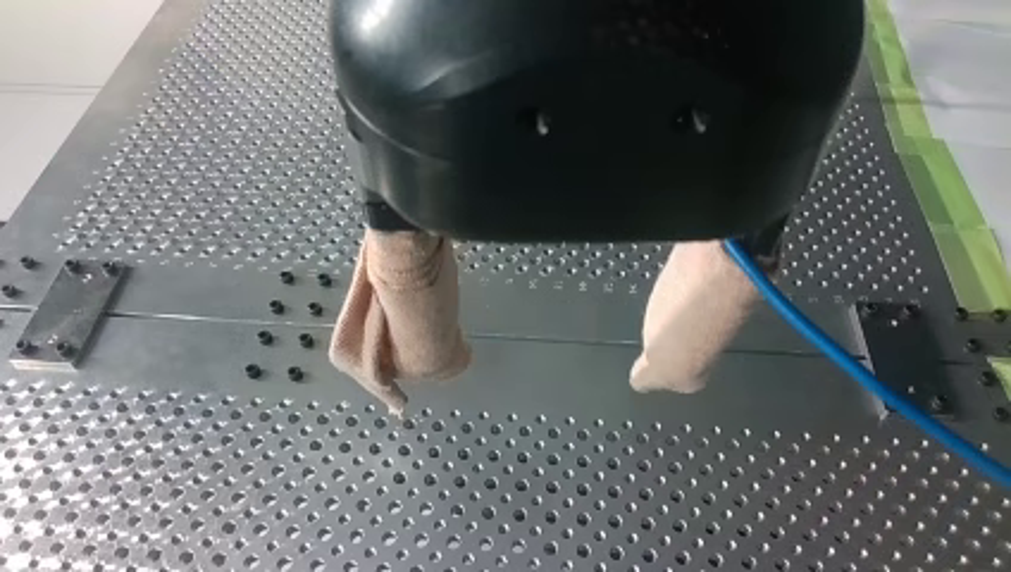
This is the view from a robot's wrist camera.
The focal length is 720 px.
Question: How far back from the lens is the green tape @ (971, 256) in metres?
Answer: 0.601 metres

